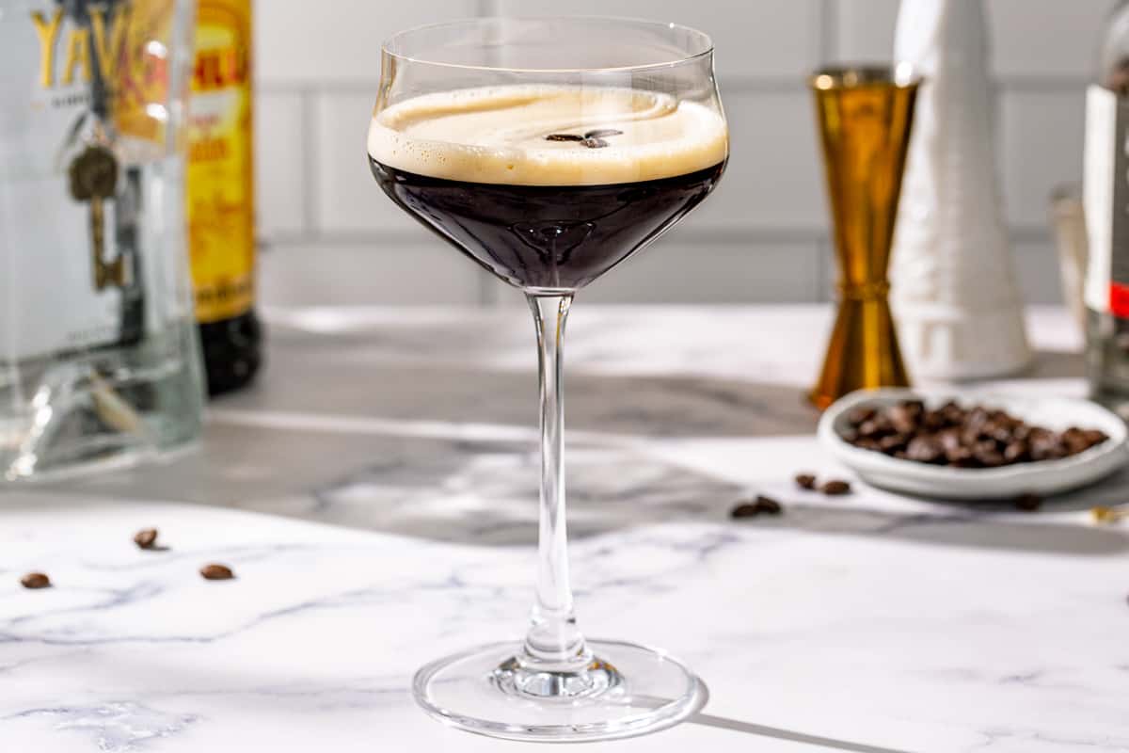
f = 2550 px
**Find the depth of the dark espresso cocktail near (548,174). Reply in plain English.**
Looks like 617 millimeters.

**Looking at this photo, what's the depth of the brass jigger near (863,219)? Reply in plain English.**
It's 915 millimeters away.

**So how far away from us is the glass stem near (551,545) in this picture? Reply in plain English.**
It's roughly 665 millimeters from the lens.

